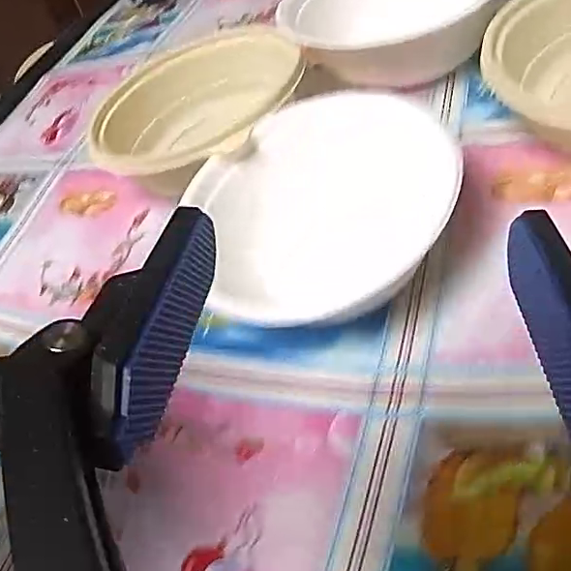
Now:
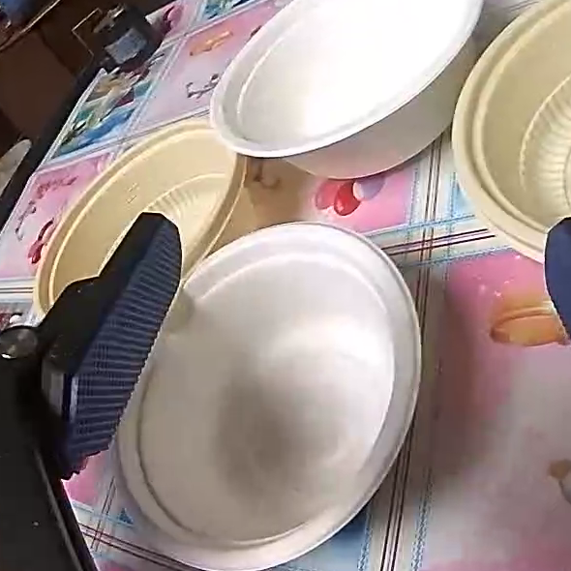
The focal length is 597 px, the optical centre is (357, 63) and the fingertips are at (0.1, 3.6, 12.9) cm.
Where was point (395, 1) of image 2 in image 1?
out of view
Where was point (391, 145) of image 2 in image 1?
[421, 65]
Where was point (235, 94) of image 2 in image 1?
[296, 7]
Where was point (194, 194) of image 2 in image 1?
[240, 89]
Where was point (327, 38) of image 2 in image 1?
out of view
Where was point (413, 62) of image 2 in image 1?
[447, 7]
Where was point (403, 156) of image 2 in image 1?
[426, 76]
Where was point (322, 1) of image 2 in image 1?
out of view
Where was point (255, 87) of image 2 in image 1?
[315, 4]
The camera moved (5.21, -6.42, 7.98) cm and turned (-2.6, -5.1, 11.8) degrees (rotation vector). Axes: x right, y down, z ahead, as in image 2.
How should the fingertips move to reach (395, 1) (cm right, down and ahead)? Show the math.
Match in image 1: out of view, so can't triangulate
Estimated depth ≈ 33.7 cm
Right of the camera = (x - centre x) · depth / focal length = (395 - 357) · 33.7 / 597 = 2.1 cm
Down from the camera = (y - centre y) · depth / focal length = (1 - 63) · 33.7 / 597 = -3.5 cm
From the fingertips = (right, down, depth) - fingertips = (2.1, -3.5, 33.7) - (0.1, 3.6, 12.9) = (2.0, -7.1, 20.8) cm
Between the fingers? no
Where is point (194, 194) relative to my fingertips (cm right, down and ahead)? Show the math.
Match in image 1: (240, 89)
Lens distortion: small
Without the rotation = (240, 89) rotated by (2.6, 5.1, -11.8) degrees = (299, 80)
Disparity in y = 80 - 194 = -114 px
Pixels from centre = 80 - 63 = 17 px
Depth = (focal length · move down - pixels from centre · move ahead) / disparity = (597 · (-6.42) - 17 · 7.98) / (-114) = (-3832.74 - 135.66) / (-114) = -3968.4 / (-114) = 34.8 cm
Right of the camera ≈ -10.0 cm
Down from the camera ≈ 7.9 cm
From the fingertips = (right, down, depth) - fingertips = (-10.0, 7.9, 34.8) - (0.1, 3.6, 12.9) = (-10.1, 4.3, 21.9) cm
Between the fingers? no
